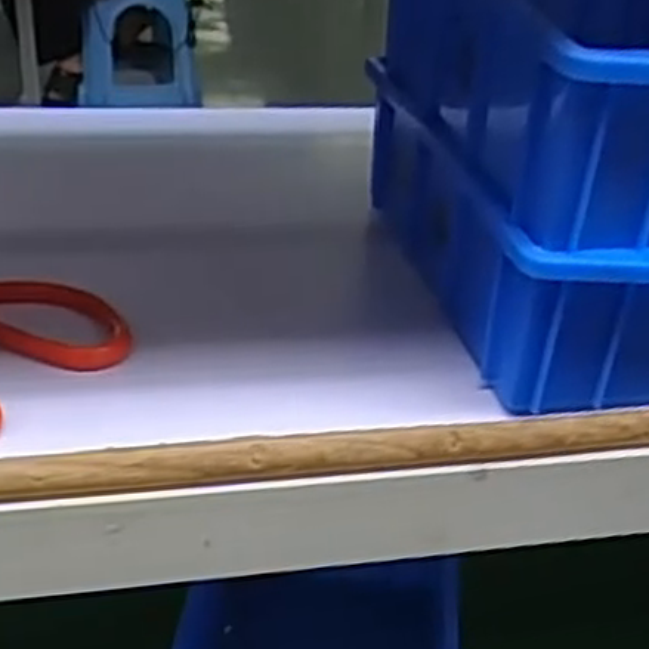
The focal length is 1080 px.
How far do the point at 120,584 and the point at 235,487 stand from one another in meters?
0.052

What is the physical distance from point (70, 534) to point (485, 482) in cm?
13.8

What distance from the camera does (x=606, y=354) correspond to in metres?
0.351

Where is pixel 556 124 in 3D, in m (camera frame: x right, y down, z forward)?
(0.067, -0.057, 0.316)

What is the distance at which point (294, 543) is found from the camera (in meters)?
0.353

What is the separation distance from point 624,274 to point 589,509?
0.094 m

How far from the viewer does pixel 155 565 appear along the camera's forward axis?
350 millimetres

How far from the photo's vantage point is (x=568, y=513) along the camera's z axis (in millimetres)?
373

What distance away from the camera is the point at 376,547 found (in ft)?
1.169

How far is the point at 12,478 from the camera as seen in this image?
0.322 metres

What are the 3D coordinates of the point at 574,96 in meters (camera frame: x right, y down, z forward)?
(0.070, -0.063, 0.306)

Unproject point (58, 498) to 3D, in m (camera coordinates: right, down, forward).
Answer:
(-0.081, 0.054, 0.329)

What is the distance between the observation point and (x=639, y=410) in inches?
14.51

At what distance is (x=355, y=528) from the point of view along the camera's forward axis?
35.4cm

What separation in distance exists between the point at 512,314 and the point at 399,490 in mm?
69

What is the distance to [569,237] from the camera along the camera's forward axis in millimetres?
322

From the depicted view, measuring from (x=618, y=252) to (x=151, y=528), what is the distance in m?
0.171
